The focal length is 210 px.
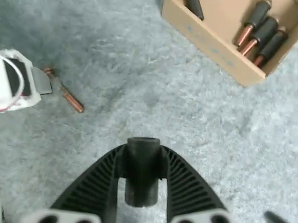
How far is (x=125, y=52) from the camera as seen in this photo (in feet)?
0.936

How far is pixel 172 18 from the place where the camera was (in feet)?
0.900

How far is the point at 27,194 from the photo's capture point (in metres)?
0.260

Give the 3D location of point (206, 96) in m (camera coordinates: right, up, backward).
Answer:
(0.070, 0.020, -0.284)

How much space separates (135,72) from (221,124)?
134 millimetres

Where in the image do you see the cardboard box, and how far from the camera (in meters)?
(219,51), 0.260 meters

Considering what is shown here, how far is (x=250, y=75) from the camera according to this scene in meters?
0.254

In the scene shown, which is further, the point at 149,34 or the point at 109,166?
the point at 149,34

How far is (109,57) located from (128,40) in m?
0.033

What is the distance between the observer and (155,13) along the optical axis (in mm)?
292

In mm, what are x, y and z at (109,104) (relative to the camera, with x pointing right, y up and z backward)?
(-59, 10, -277)

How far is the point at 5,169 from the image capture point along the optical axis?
263 millimetres

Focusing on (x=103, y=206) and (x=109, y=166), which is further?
(x=109, y=166)

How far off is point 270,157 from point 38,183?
0.985ft

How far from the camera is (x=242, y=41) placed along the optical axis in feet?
0.935

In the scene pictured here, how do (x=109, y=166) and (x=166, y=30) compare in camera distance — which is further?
(x=166, y=30)

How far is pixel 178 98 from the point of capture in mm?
281

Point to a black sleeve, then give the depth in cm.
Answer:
[142,169], 11.8 cm

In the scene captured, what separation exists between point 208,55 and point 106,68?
0.459 feet
